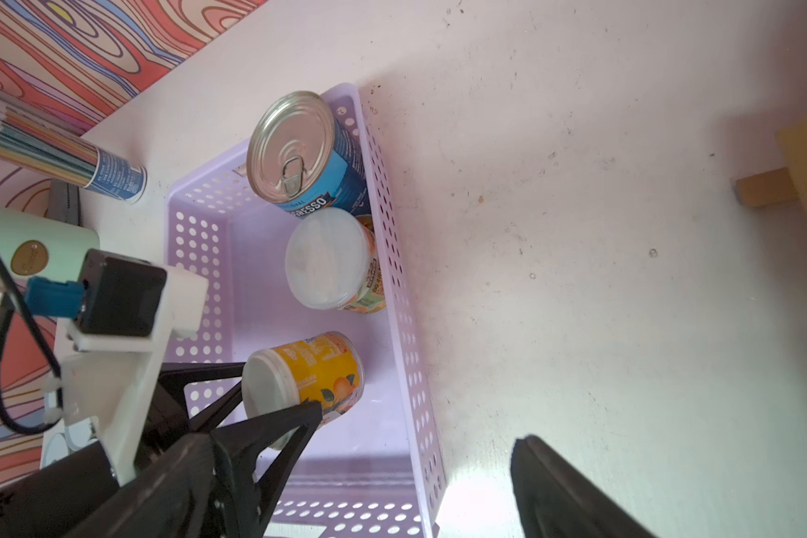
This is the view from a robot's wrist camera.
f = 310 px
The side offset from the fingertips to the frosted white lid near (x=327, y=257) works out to 3 centimeters left.
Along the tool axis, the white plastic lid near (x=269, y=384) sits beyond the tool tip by 10 centimeters.
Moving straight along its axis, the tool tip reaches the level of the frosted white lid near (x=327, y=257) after 16 centimeters.
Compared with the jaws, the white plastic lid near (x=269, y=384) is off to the left.
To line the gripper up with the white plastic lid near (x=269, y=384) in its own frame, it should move 7 centimeters left and 7 centimeters down.
